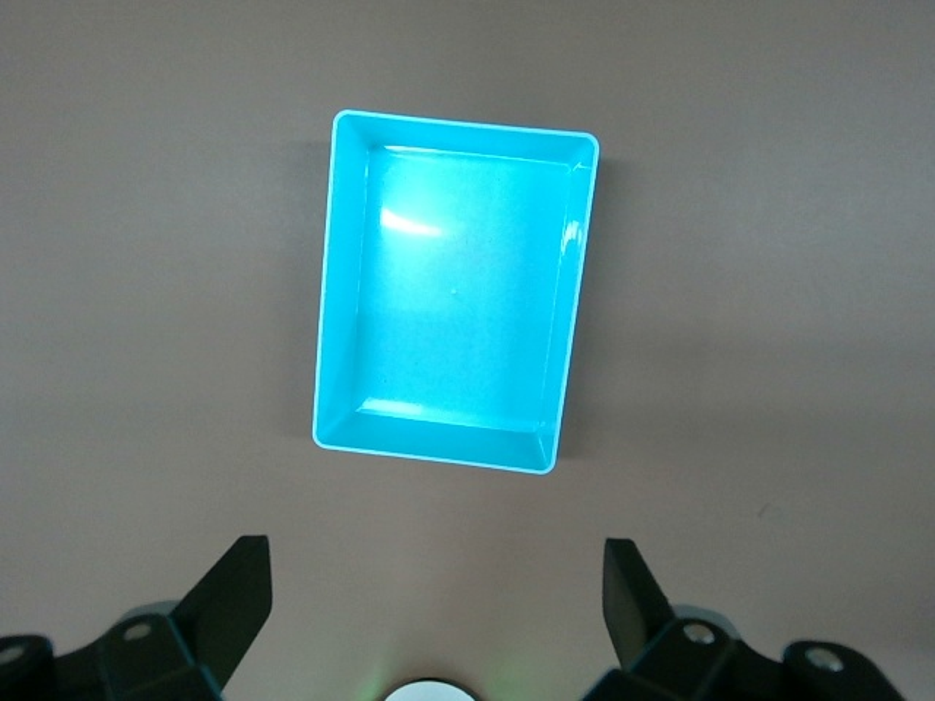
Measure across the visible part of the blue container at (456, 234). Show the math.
Physical size ≈ 32.4 cm
Edges: (435, 458), (467, 123)
Apparent size = √((467 - 435)² + (458 - 123)²) = 337 px
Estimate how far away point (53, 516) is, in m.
0.698
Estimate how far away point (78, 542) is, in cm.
70.3
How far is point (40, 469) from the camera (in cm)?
68.8
